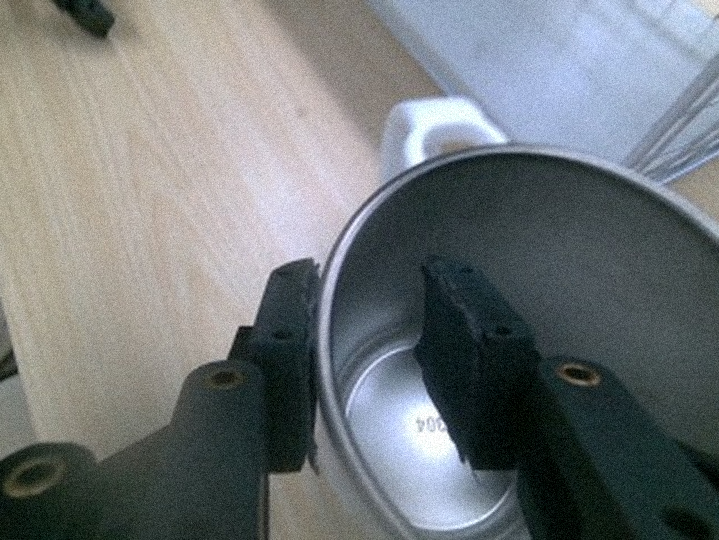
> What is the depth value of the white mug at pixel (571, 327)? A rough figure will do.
139 mm
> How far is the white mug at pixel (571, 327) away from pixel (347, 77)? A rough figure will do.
177 mm
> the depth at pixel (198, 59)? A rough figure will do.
253 mm
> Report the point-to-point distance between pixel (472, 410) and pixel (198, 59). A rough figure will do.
243 mm
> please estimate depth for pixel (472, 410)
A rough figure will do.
79 mm
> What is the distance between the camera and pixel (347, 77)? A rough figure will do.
255 mm
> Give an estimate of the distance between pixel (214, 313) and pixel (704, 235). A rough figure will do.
156 mm
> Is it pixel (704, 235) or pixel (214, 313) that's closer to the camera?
Pixel (704, 235)
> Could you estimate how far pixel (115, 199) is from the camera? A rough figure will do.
209 mm
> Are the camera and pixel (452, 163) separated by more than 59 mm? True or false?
True
